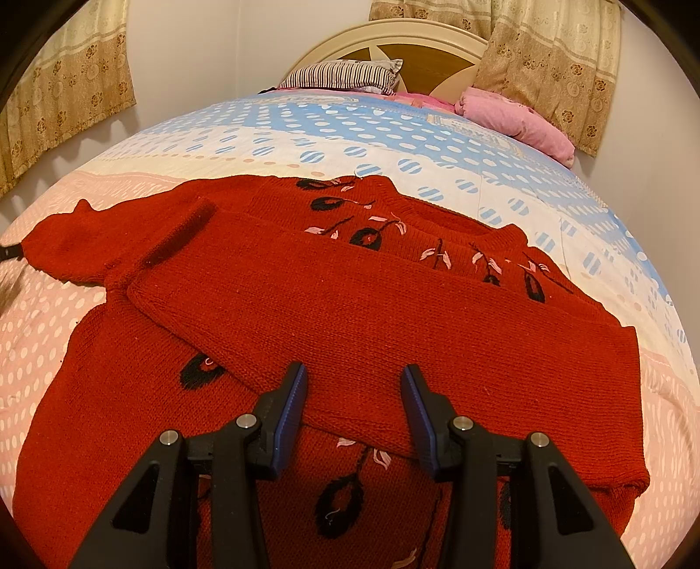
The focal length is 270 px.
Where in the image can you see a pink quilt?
(520, 123)

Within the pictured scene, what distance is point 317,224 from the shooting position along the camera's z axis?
0.184 m

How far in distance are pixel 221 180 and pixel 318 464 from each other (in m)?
0.260

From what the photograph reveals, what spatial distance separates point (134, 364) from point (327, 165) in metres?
0.267

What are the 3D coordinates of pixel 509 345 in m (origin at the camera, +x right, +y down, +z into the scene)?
(0.088, 0.025, 0.130)

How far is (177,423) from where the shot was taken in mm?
86

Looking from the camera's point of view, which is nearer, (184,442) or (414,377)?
(184,442)

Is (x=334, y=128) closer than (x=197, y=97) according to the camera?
Yes

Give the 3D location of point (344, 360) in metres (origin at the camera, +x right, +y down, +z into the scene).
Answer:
(-0.003, 0.026, 0.117)

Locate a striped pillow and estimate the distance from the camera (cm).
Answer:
(346,74), 101.3 cm

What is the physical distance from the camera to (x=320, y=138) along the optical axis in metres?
0.359

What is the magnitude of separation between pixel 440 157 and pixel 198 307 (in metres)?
0.406

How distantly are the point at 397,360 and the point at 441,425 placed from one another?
46 millimetres

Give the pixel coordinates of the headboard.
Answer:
[393,34]

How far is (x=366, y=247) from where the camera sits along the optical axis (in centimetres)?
17.2

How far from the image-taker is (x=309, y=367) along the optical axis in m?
0.113

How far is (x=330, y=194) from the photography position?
0.220m

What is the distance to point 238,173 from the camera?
0.255 meters

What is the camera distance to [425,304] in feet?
0.468

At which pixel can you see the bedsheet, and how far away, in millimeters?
(306,130), 401 millimeters

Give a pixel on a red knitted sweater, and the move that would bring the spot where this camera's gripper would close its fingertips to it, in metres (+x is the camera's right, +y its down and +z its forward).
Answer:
(350, 315), offset (-0.002, -0.029, 0.005)

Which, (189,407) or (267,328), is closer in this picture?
(189,407)
